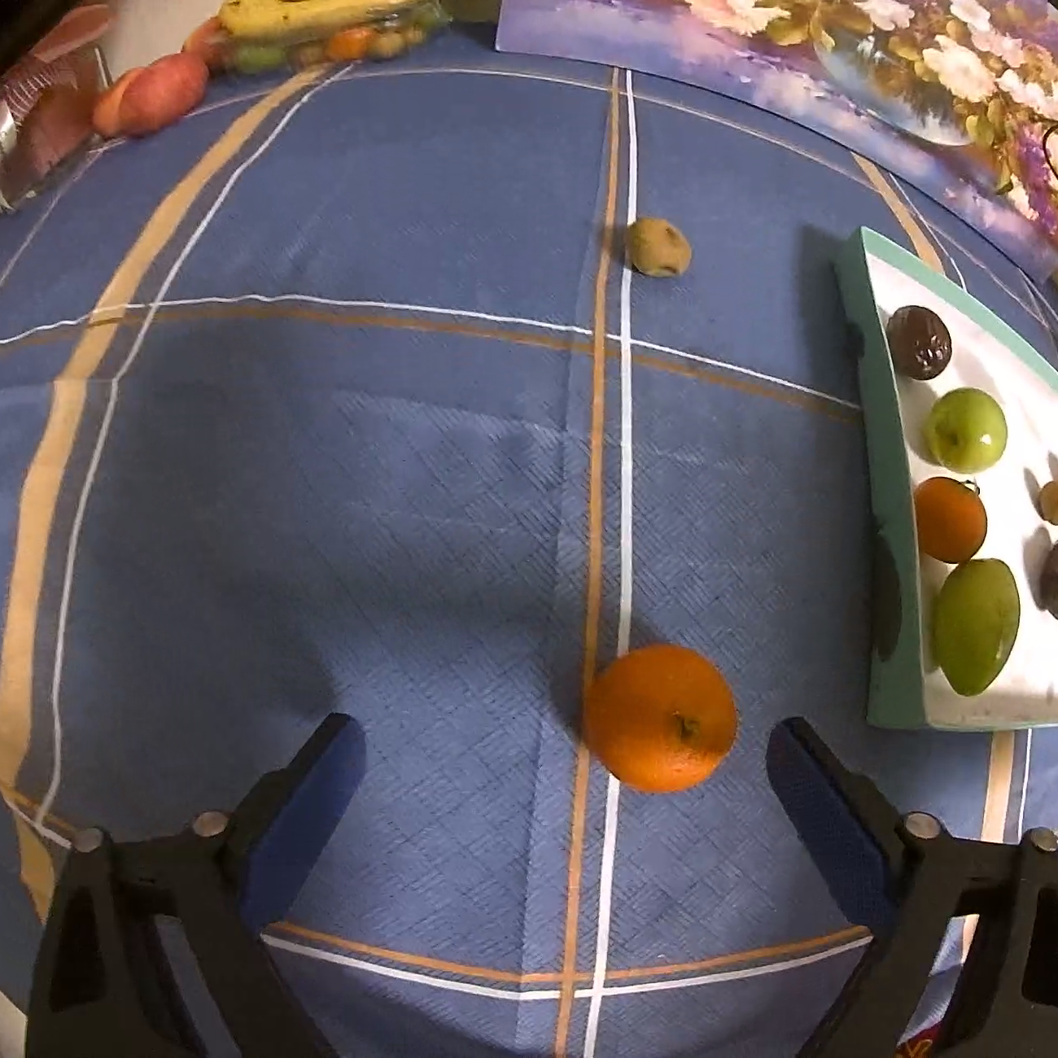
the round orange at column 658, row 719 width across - 0.037 meters
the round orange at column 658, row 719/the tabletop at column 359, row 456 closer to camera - The round orange
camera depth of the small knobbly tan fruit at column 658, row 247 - 0.153 meters
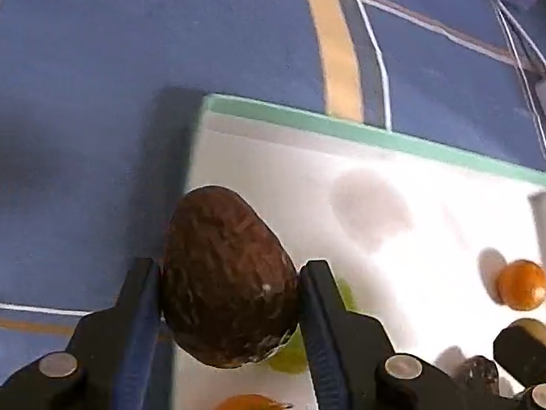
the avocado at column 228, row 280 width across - 0.031 meters
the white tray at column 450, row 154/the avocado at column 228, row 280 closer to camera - The avocado
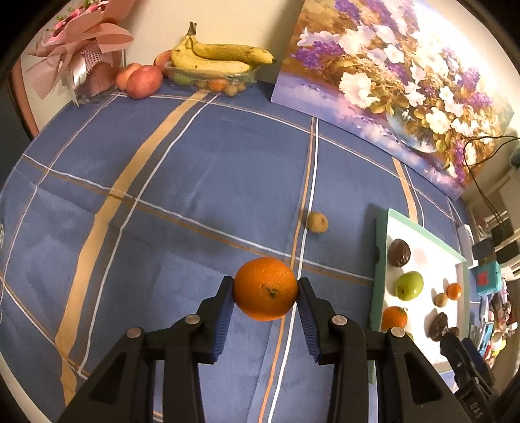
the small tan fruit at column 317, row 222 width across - 0.025 meters
